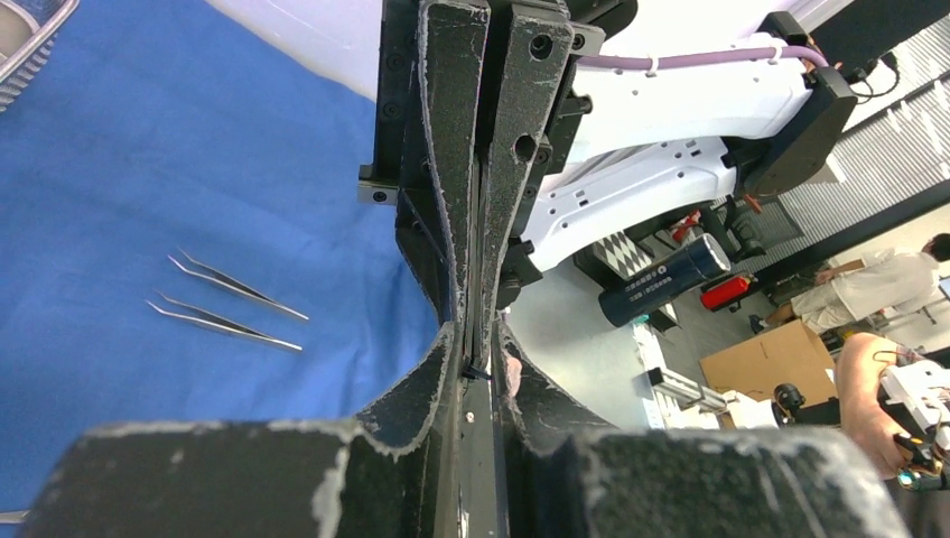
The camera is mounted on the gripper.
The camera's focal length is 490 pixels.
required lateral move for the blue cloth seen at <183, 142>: Left
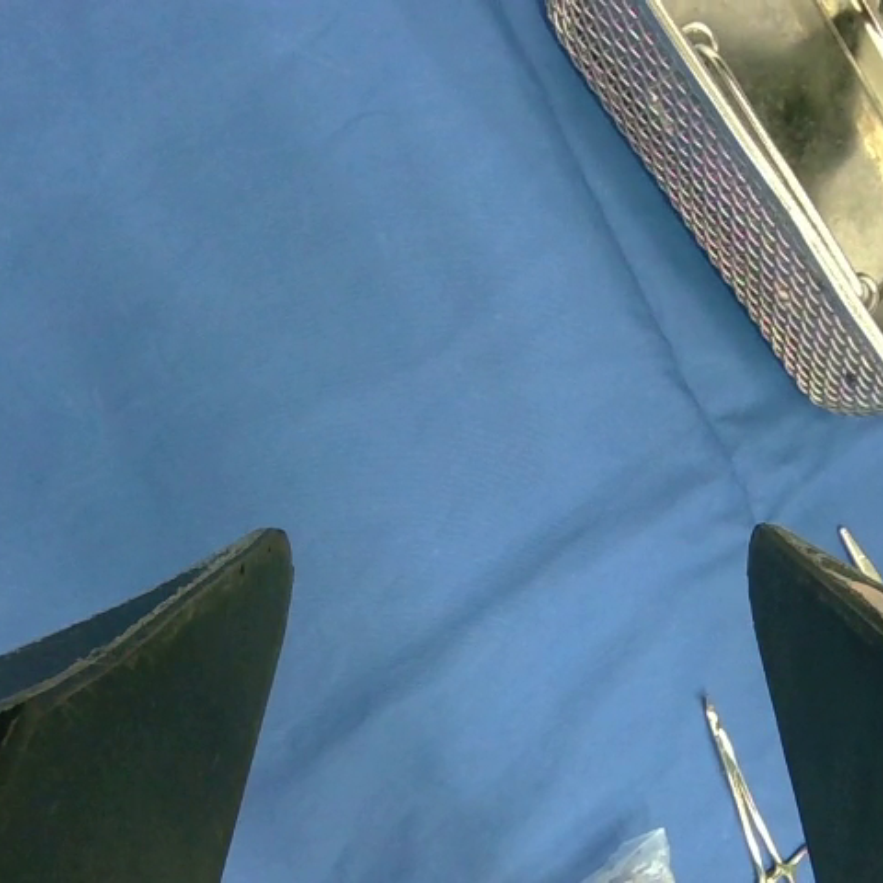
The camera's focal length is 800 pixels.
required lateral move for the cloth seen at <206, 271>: Left
